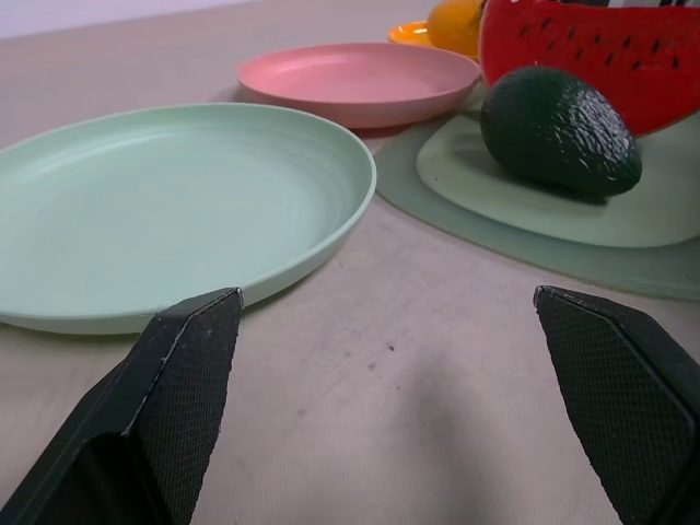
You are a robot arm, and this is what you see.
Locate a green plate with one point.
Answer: <164, 209>
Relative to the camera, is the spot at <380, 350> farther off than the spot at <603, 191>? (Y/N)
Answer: N
